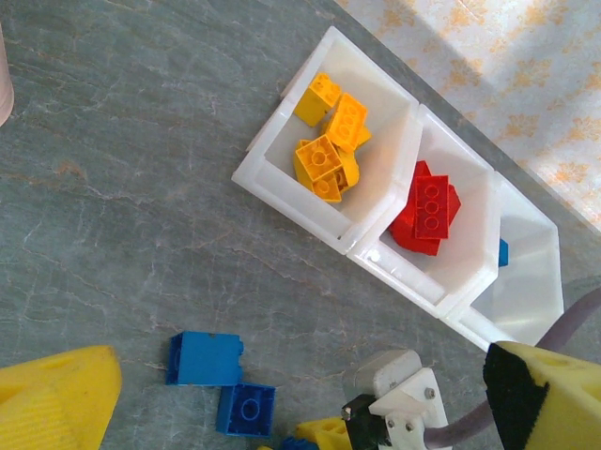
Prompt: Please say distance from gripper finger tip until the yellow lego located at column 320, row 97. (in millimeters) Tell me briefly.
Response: 318 mm, roughly.

